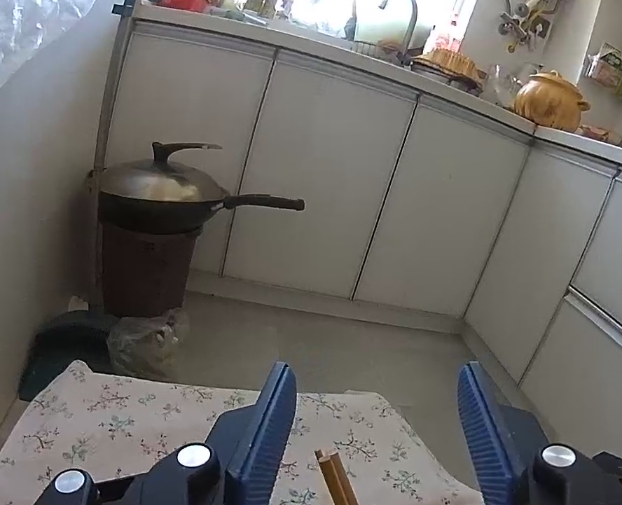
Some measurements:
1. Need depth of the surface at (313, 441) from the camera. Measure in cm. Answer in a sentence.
The surface at (313, 441) sits 49.4 cm from the camera.
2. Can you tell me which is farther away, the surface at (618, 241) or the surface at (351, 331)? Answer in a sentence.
Depth comparison of the surface at (618, 241) and the surface at (351, 331): the farther is the surface at (351, 331).
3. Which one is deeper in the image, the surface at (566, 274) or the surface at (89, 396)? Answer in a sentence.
Out of the surface at (89, 396) and the surface at (566, 274), the one further from the camera is the surface at (566, 274).
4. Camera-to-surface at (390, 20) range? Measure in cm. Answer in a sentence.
The distance between the lens and the surface at (390, 20) is 137.4 cm.
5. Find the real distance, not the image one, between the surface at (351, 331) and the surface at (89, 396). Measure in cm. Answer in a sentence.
The surface at (89, 396) lies at a distance from the surface at (351, 331) of about 96.5 cm.
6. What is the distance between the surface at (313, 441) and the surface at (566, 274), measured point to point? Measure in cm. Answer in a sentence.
The distance of the surface at (313, 441) from the surface at (566, 274) is about 82.1 cm.
